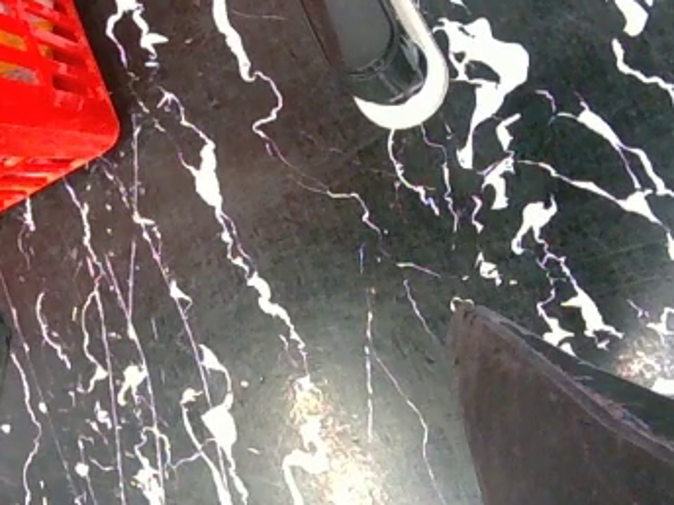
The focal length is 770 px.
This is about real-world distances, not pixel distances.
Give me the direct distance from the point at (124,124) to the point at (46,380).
133 mm.
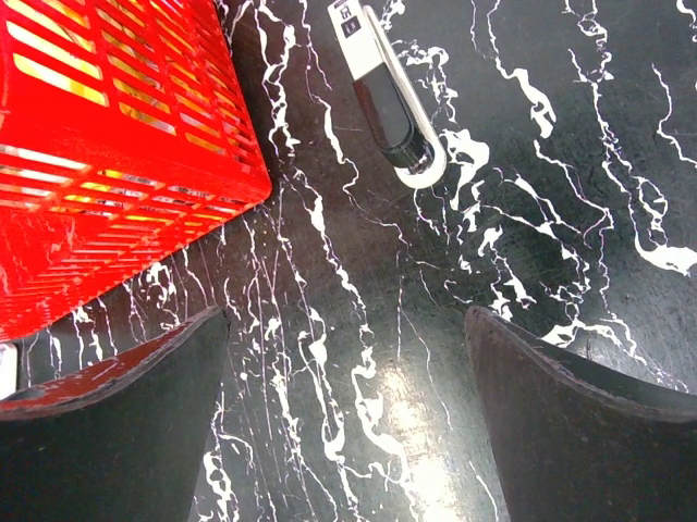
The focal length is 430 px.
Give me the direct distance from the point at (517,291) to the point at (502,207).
58 mm.
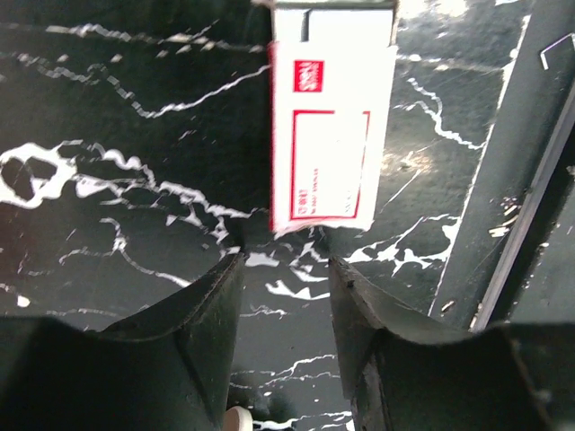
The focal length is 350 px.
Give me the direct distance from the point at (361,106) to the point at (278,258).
74 mm.
